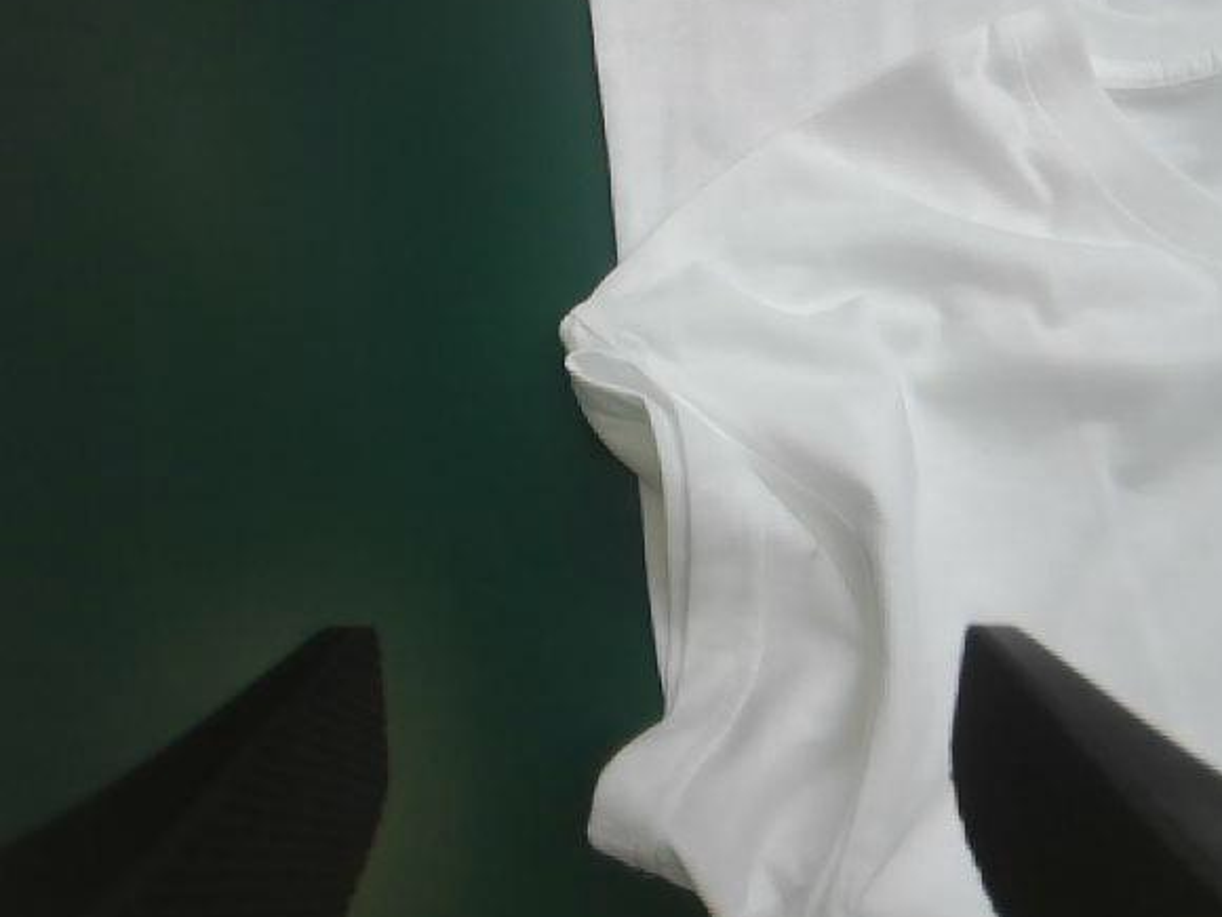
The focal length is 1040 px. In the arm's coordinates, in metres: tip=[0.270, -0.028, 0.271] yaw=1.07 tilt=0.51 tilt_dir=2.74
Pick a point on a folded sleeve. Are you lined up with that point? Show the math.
Folded sleeve: at (736, 603)
Spot straight below the gripper: (708, 626)
Offset right in the picture ≈ 0.008 m
Offset up in the picture ≈ 0.007 m
Picture right, in the arm's axes = (cos(yaw), sin(yaw)) = (cos(1.07), sin(1.07)) = (0.480, 0.877)
Picture up, in the arm's axes = (-sin(yaw), cos(yaw)) = (-0.877, 0.480)
Move = offset right × picture right + offset up × picture up = 0.008 × (0.480, 0.877) + 0.007 × (-0.877, 0.480) = (-0.002, 0.010) m
Target = tip + move = (0.270, -0.028) + (-0.002, 0.010) = (0.268, -0.018) m
Length of the move = √((-0.002)² + 0.010²) = 0.010 m
Lined up (within 0.02 m)? 0.010 < 0.02, so yes
